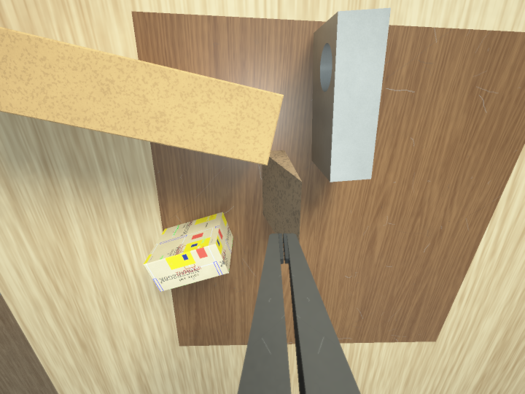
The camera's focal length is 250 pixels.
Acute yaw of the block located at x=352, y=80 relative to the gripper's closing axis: 87 degrees
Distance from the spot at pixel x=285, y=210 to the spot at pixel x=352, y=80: 9.8 centimetres
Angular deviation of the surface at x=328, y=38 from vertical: 0 degrees
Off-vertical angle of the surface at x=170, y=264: 90 degrees
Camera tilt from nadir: 24 degrees
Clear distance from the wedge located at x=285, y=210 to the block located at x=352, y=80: 2.6 centimetres
